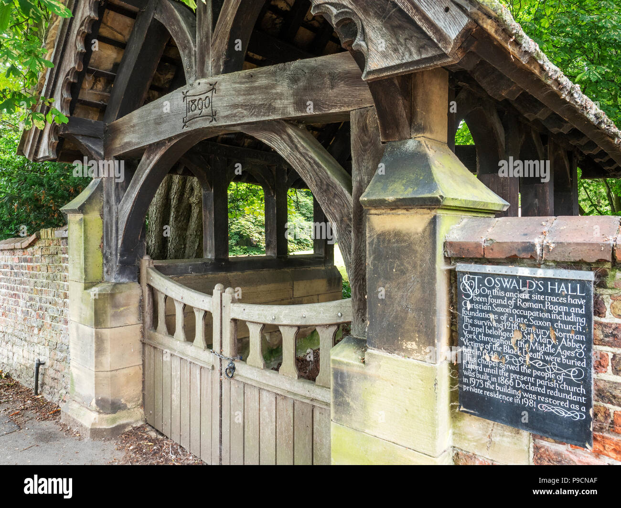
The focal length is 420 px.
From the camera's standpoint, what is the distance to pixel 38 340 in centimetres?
589

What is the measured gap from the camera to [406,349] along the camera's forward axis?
2057mm

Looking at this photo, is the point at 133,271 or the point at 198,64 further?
the point at 133,271

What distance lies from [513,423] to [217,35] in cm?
322

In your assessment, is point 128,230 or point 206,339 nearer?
point 128,230

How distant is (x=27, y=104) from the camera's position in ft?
11.9

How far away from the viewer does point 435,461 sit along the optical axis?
1.99 metres

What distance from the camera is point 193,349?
13.1ft

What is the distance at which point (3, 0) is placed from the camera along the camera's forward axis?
2457 mm

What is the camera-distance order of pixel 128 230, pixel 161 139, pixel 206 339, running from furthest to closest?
pixel 206 339 → pixel 128 230 → pixel 161 139

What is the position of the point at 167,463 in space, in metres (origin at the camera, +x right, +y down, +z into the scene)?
(-1.35, 1.98, 4.00)

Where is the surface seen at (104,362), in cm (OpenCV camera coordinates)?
(-218, 115, 449)

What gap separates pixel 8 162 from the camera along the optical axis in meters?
7.89

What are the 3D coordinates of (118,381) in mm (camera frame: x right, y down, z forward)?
(-2061, 1375, 4562)

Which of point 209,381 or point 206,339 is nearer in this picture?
point 209,381

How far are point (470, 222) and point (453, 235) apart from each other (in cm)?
15

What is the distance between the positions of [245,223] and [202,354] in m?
10.5

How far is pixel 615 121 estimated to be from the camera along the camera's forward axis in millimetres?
6852

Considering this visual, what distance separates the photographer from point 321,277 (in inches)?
265

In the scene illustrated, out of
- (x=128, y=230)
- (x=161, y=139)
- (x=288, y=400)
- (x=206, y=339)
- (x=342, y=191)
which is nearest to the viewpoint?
(x=342, y=191)

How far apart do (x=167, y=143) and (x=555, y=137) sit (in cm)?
407

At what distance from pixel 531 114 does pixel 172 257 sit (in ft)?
18.5
